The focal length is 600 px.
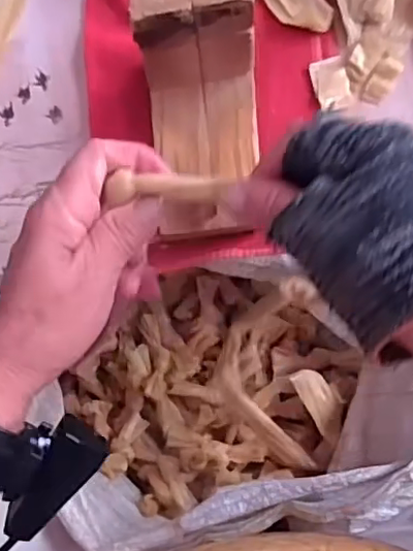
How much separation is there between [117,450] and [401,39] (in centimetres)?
34.2

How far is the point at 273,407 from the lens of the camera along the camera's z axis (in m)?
0.48

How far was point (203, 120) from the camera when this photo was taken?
374 millimetres

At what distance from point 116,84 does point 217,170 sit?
0.292 ft

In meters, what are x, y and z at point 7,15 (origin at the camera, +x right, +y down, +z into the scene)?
(-0.130, -0.161, 0.417)

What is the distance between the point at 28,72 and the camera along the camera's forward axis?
41.2cm

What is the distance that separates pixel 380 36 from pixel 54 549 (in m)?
0.38

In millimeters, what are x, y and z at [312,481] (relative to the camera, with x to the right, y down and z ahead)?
(70, 137, 385)

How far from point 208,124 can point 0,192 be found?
137 mm

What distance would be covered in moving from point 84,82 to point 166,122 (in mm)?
67

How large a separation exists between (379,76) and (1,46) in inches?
9.22

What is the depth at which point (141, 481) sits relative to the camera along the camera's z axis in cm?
48.2

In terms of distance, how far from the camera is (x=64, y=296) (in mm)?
273

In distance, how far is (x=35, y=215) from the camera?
28.7 centimetres

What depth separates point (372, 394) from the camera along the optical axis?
0.45 metres

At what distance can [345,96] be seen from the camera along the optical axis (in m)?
0.39

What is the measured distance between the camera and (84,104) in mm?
402

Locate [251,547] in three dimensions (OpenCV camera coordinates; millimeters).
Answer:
(24, 145, 301)
